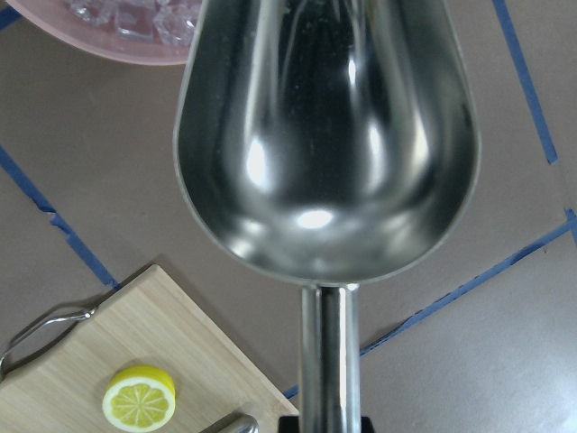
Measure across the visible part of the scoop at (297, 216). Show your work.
True span ≈ 8.1 cm
Edges: (196, 216), (458, 216)
Apparent span = 458 − 196 = 262 px
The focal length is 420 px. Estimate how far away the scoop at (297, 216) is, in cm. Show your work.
Distance = focal length × true span / apparent span = 420 × 8.1 / 262 = 13.0 cm
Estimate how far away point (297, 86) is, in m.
0.129
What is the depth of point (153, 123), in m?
0.322
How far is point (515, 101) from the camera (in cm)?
36.8
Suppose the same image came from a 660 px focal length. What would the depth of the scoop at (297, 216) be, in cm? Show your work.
Distance = focal length × true span / apparent span = 660 × 8.1 / 262 = 20.4 cm
